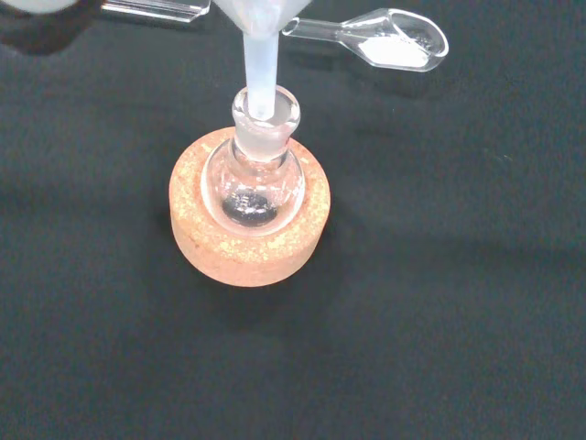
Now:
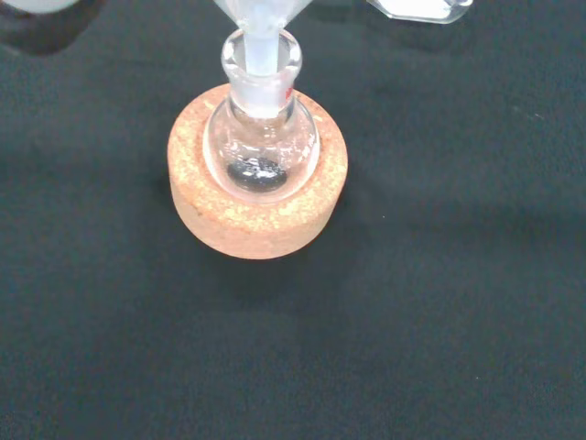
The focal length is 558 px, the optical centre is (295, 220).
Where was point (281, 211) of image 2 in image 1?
[270, 244]
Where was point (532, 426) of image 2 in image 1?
out of view
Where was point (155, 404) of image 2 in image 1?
[154, 418]
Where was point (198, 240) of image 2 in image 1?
[195, 269]
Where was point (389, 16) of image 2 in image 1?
[372, 64]
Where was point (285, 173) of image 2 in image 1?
[274, 210]
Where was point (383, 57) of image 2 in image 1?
[366, 102]
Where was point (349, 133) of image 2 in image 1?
[332, 172]
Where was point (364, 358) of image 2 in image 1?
[343, 378]
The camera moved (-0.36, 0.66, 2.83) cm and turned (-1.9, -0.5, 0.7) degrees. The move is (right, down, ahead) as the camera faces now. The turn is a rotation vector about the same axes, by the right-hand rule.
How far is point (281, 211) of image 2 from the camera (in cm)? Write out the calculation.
Match in image 1: (270, 244)
Lens distortion: small
With the camera's turn undone = (270, 244) rotated by (1.9, 0.5, -0.7) degrees = (275, 226)
Parallax in y = 226 - 211 = 15 px
Pixels from centre = 226 - 220 = 6 px
Depth = (focal length × move down - pixels from centre × move ahead) / parallax = (558 × 0.66 - 6 × 2.83) / 15 = (368.28 - 16.98) / 15 = 351.3 / 15 = 23.4 cm
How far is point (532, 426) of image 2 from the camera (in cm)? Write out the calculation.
Match in image 1: out of view, so can't triangulate
Depth ≈ 23.5 cm
